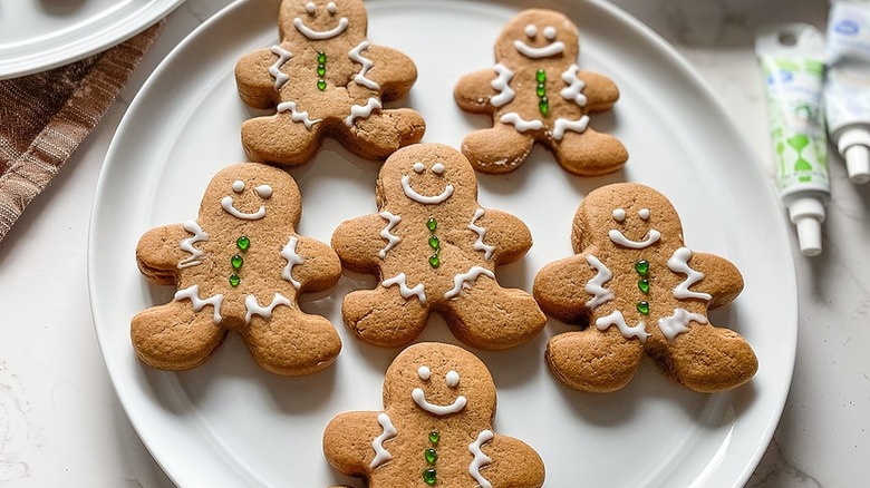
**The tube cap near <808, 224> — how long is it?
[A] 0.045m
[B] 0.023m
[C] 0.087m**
[B] 0.023m

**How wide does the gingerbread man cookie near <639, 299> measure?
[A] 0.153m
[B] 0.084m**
[B] 0.084m

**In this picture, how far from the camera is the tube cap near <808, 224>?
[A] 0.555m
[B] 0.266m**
[A] 0.555m

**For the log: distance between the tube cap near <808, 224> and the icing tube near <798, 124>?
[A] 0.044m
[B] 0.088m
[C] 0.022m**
[A] 0.044m

